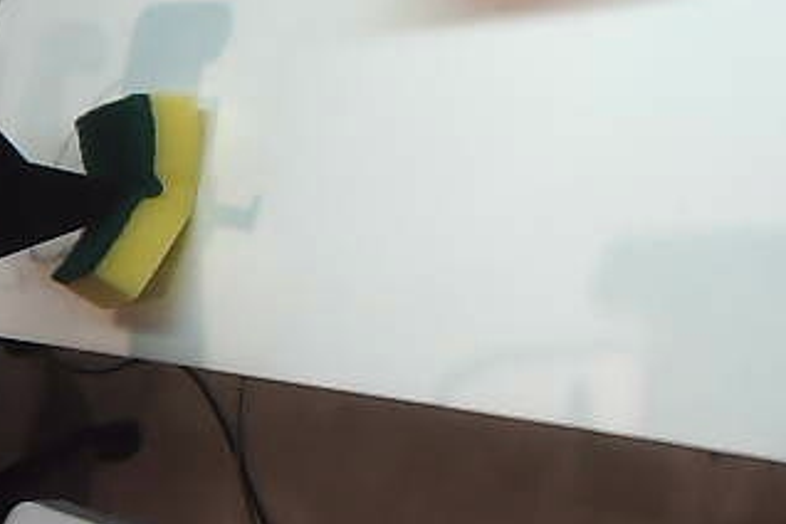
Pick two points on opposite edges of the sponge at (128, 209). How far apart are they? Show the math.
True span ≈ 10.3 cm
Edges: (115, 305), (146, 94)
Span in pixels = √((146 - 115)² + (305 - 94)²) = 213 px
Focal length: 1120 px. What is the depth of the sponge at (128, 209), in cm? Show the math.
Depth = focal length × true span / span in pixels = 1120 × 10.3 / 213 = 54.2 cm
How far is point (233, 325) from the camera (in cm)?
51.4
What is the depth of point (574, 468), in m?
1.302
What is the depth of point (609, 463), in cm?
127.5
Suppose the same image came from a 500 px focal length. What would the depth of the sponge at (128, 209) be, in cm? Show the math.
Depth = focal length × true span / span in pixels = 500 × 10.3 / 213 = 24.2 cm
